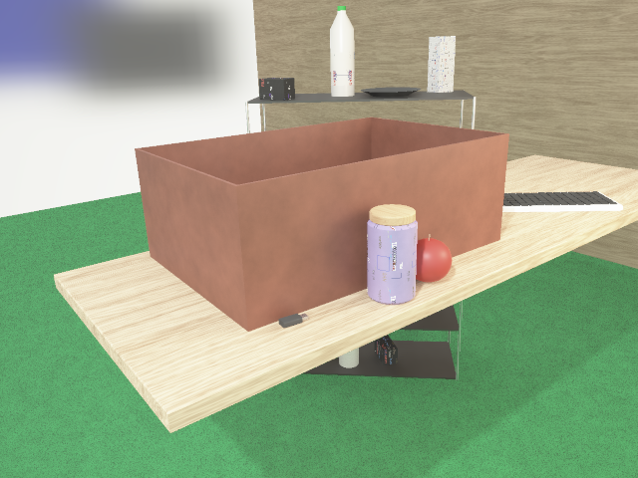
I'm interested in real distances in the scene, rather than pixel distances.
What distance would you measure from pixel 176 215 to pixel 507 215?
30.61 inches

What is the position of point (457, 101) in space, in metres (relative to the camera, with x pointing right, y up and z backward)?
(1.002, 1.002, -3.941)

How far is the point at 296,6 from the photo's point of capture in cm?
509.6

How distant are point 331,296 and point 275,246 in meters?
0.149

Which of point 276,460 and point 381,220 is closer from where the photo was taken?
point 381,220

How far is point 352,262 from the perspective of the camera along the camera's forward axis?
890 mm

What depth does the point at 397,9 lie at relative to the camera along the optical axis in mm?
4173

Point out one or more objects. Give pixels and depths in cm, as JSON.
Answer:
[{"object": "plug", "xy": [292, 320], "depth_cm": 80.8}]

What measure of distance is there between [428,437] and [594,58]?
2450mm

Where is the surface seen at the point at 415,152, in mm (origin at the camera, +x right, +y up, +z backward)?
(162, 145, -913)

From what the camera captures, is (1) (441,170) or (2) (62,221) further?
(2) (62,221)

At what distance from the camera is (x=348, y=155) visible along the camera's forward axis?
4.404 ft

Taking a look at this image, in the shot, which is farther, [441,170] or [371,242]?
[441,170]

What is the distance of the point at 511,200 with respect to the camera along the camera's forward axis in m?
1.343

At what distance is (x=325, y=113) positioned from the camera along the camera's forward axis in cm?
512.9

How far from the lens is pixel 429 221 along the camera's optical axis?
98.0 cm

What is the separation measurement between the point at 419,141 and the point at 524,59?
263.7 centimetres

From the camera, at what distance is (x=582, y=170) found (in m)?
1.692
